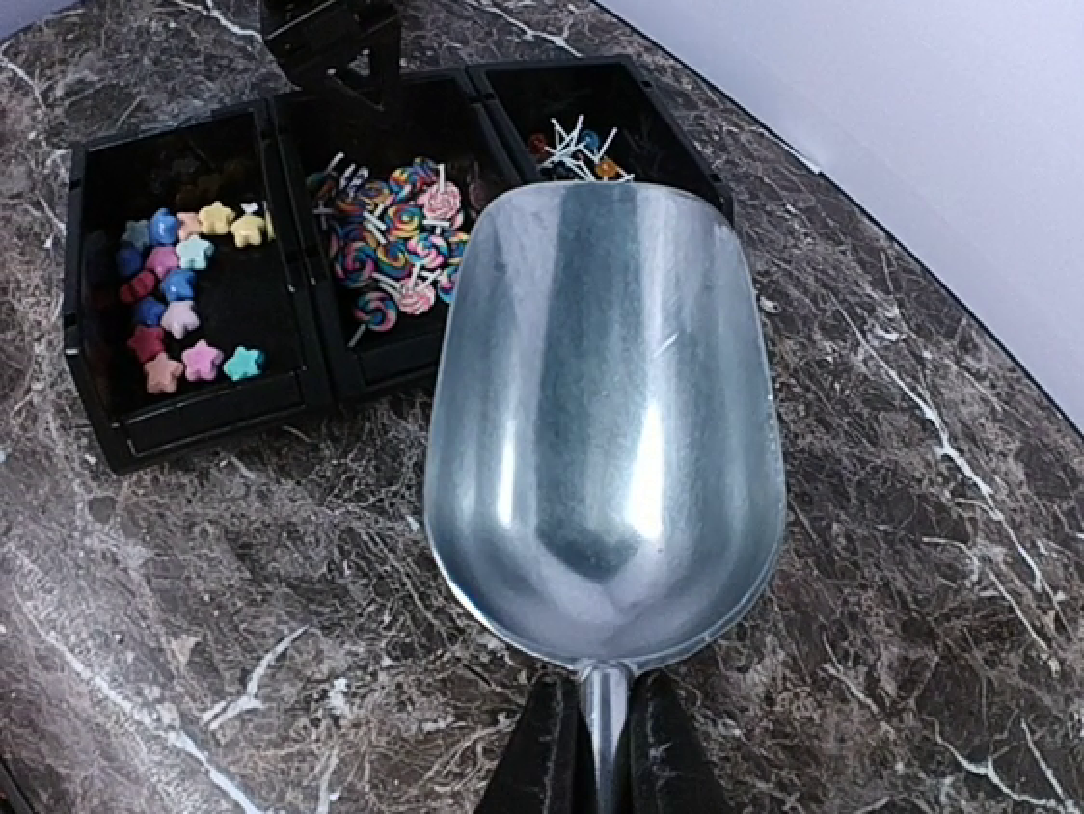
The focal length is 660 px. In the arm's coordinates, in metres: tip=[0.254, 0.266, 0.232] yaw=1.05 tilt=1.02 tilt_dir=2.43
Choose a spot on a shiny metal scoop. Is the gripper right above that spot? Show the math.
Shiny metal scoop: pixel (606, 477)
Where the gripper would land: (601, 699)
Offset right in the image ≈ 0.003 m
Offset up in the image ≈ 0.040 m
Image right, in the arm's axes = (cos(yaw), sin(yaw)) = (cos(1.05), sin(1.05)) = (0.498, 0.867)
Image up, in the arm's axes = (-sin(yaw), cos(yaw)) = (-0.867, 0.498)
Move = offset right × image right + offset up × image up = 0.003 × (0.498, 0.867) + 0.040 × (-0.867, 0.498) = (-0.033, 0.023) m
Goal = tip + move = (0.254, 0.266) + (-0.033, 0.023) = (0.221, 0.289) m
Length of the move = √((-0.033)² + 0.023²) = 0.040 m
Lined up (within 0.02 m)? 0.040 ≥ 0.02, so no
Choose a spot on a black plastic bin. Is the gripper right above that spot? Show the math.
Black plastic bin: pixel (182, 168)
Where the gripper would land: (601, 699)
Offset right in the image ≈ -0.204 m
Offset up in the image ≈ 0.263 m
Image right, in the arm's axes = (cos(yaw), sin(yaw)) = (cos(1.05), sin(1.05)) = (0.498, 0.867)
Image up, in the arm's axes = (-sin(yaw), cos(yaw)) = (-0.867, 0.498)
Move = offset right × image right + offset up × image up = -0.204 × (0.498, 0.867) + 0.263 × (-0.867, 0.498) = (-0.330, -0.046) m
Goal = tip + move = (0.254, 0.266) + (-0.330, -0.046) = (-0.076, 0.220) m
Length of the move = √((-0.330)² + (-0.046)²) = 0.333 m
Lined up (within 0.02 m)? 0.333 ≥ 0.02, so no
